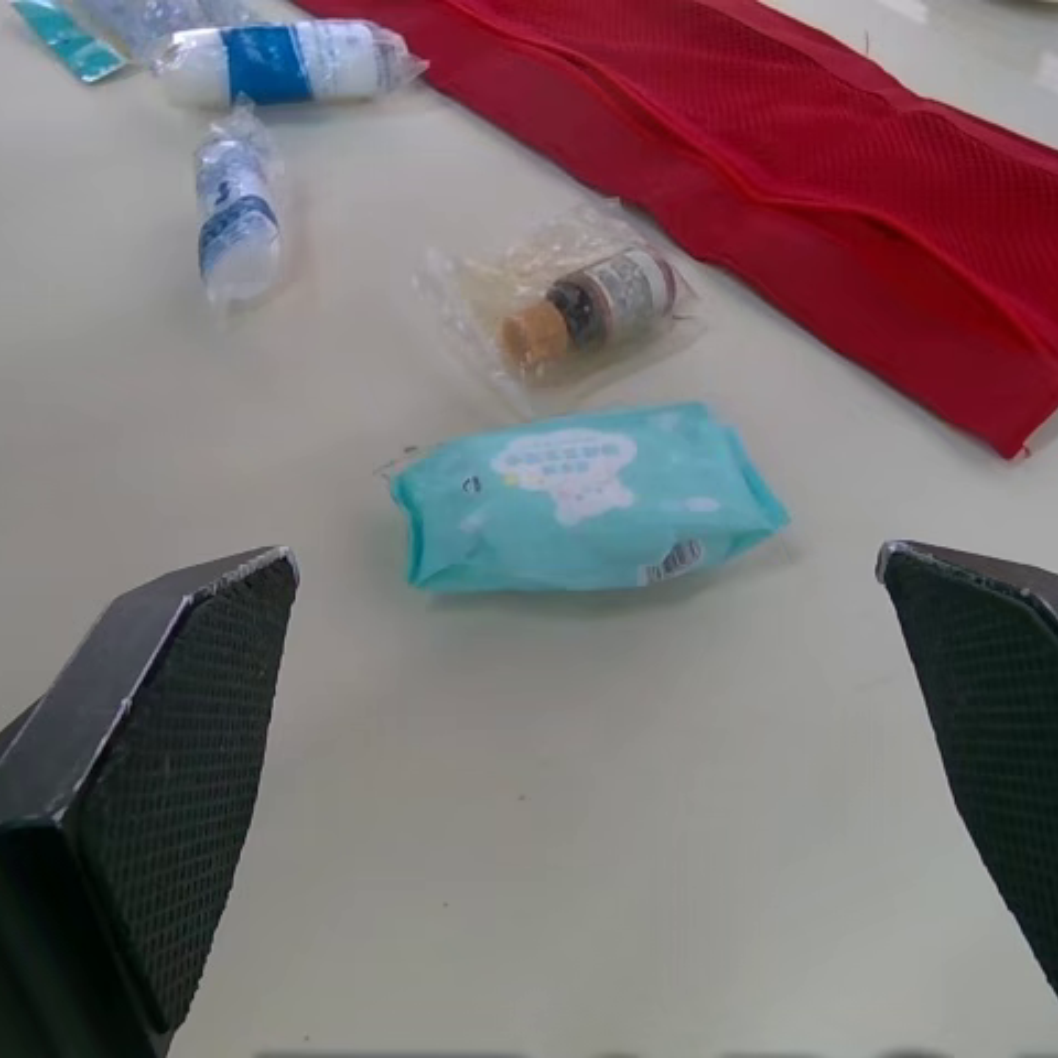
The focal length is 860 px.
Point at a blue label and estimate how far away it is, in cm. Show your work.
Pixel: (263, 54)
Endpoints: (230, 69), (300, 60)
Size in the image = sqrt((300 - 230)^2 + (69 - 60)^2) = 71 px
Physical size ≈ 2.9 cm
Depth = focal length * physical size / size in the image = 860 * 2.9 / 71 = 35.1 cm
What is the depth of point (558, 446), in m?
0.235
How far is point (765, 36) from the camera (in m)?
0.414
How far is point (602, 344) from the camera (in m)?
0.287
